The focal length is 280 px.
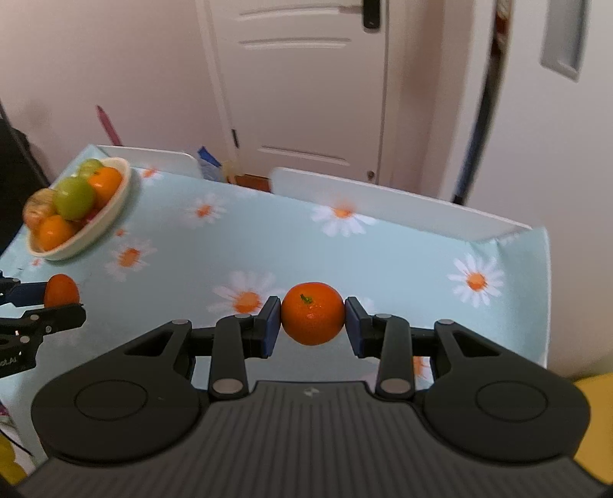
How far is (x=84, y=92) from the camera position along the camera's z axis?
2.081 ft

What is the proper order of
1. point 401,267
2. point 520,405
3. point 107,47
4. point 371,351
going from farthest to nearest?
1. point 107,47
2. point 401,267
3. point 371,351
4. point 520,405

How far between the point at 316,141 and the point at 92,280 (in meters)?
1.180

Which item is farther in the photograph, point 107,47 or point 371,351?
point 107,47

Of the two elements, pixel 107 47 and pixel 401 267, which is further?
pixel 107 47

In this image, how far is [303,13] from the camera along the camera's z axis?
0.845 m

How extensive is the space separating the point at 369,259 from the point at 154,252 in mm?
220

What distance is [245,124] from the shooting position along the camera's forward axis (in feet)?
4.465

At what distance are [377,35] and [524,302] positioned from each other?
1.008 meters

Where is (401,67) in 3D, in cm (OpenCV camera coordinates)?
(33.6, -61.8, 87.8)

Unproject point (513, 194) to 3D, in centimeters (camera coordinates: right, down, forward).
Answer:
(23.6, -4.8, 26.7)

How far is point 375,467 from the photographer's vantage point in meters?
0.034

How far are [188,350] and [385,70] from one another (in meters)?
1.108

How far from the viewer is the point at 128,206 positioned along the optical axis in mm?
330

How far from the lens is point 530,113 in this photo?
19.7cm

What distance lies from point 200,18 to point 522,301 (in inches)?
57.23

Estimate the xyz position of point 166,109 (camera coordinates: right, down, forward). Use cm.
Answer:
(-61.3, -54.0, 102.8)

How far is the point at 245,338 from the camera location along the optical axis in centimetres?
9.2

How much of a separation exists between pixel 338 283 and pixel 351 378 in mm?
82

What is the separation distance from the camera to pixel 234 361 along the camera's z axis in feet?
0.223

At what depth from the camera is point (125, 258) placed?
27.0 centimetres

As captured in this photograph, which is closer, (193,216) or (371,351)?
(371,351)

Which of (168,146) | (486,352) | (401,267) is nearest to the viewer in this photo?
(486,352)
